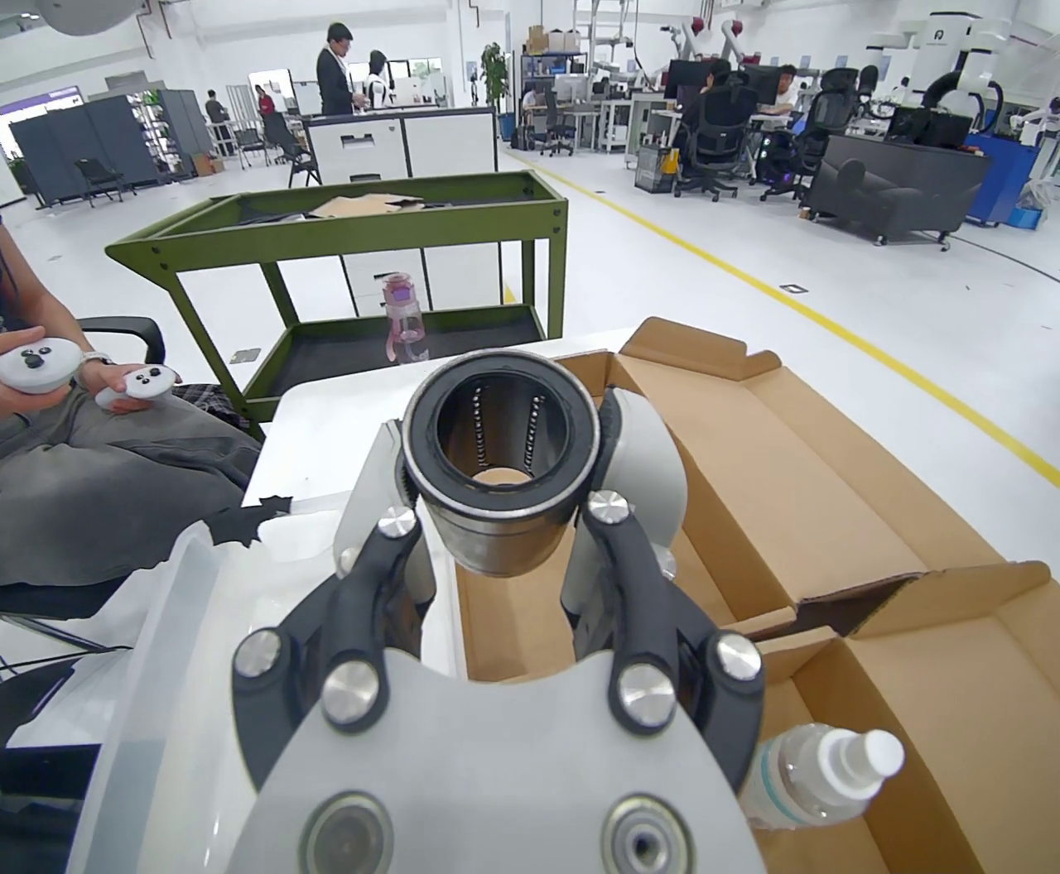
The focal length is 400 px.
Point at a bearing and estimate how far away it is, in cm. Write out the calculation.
Position in the image: (502, 506)
Opposite edges: (424, 498), (597, 412)
Size in the image = √((597 − 424)² + (498 − 412)²) = 193 px
Actual size ≈ 5.0 cm
Depth = focal length × actual size ÷ size in the image = 400 × 5.0 ÷ 193 = 10.4 cm
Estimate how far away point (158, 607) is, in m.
0.240
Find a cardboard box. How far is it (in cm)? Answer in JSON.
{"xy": [512, 629], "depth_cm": 30.9}
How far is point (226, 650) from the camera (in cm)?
30.8
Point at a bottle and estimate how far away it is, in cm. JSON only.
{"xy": [821, 773], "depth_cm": 14.6}
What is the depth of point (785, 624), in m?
0.235
